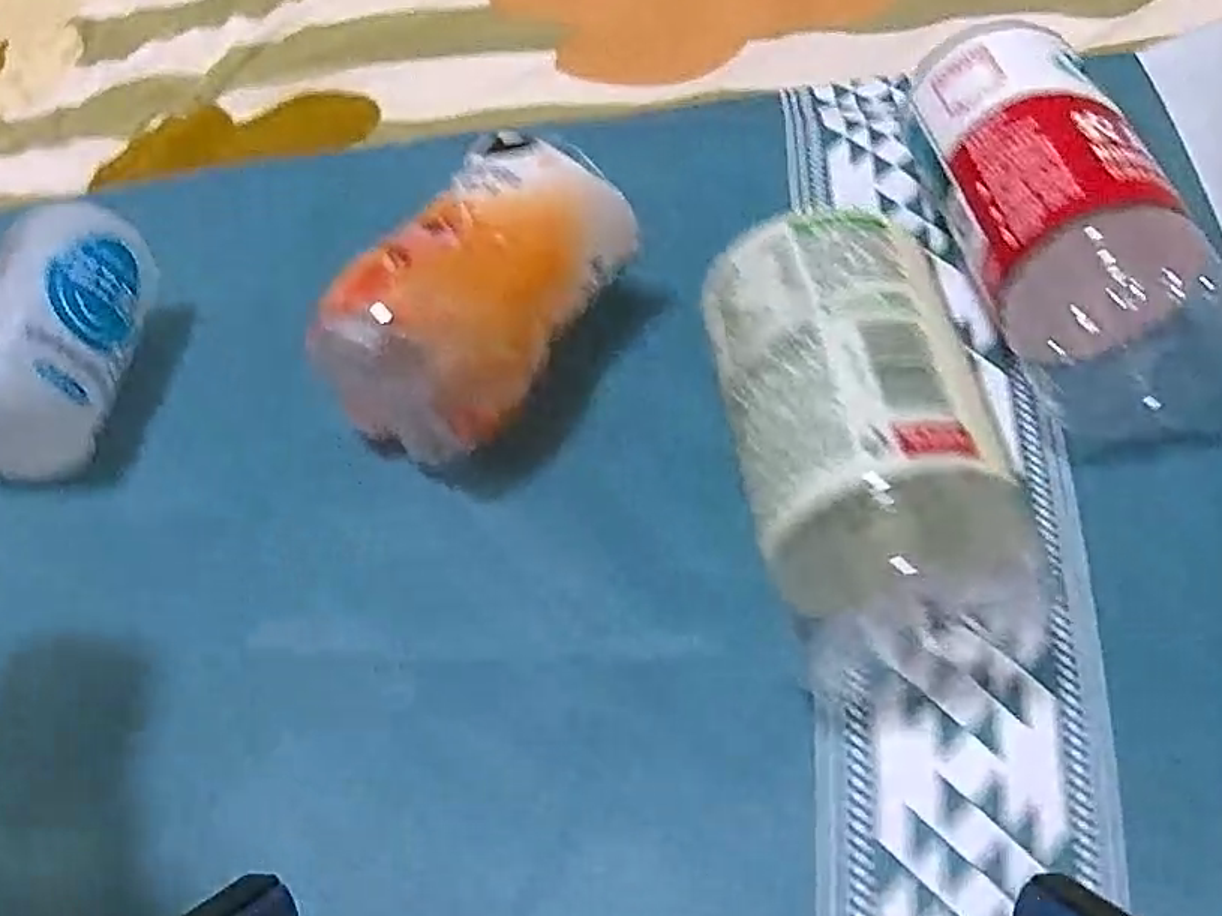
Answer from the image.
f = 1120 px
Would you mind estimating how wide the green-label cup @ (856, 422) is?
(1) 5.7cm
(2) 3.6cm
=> (1) 5.7cm
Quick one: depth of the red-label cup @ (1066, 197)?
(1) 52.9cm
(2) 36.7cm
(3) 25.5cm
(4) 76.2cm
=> (3) 25.5cm
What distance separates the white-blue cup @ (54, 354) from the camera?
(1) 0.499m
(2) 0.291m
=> (2) 0.291m
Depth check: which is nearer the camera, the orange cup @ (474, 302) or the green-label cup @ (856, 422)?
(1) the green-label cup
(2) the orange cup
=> (1) the green-label cup
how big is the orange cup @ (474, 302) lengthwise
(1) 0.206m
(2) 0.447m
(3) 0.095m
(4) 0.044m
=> (3) 0.095m
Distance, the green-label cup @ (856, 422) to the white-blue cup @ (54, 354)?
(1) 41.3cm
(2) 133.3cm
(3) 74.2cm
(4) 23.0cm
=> (4) 23.0cm
